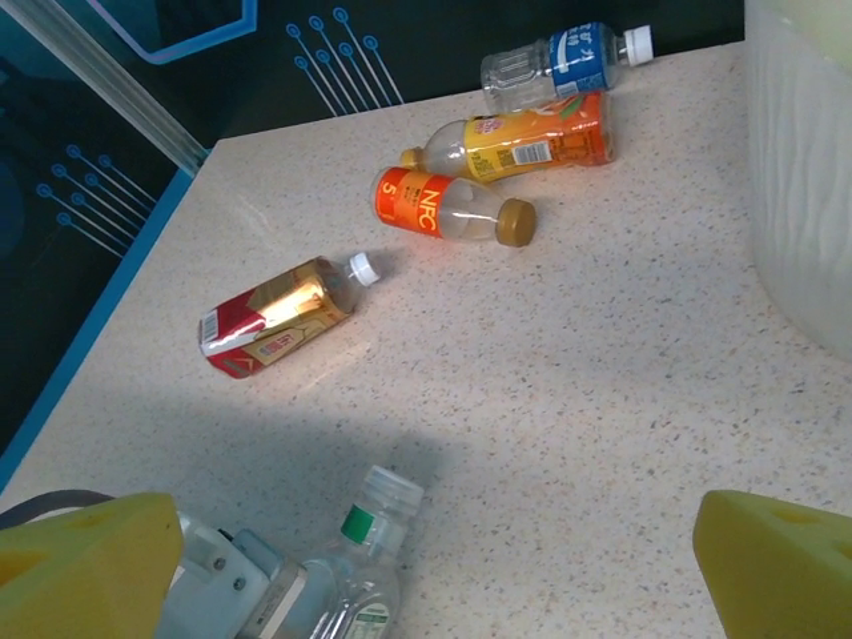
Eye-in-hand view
fingers to the bin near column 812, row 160 forward along the approach axis - 16 centimeters
the bin offset left or right of the fingertips - Right: 16 centimeters
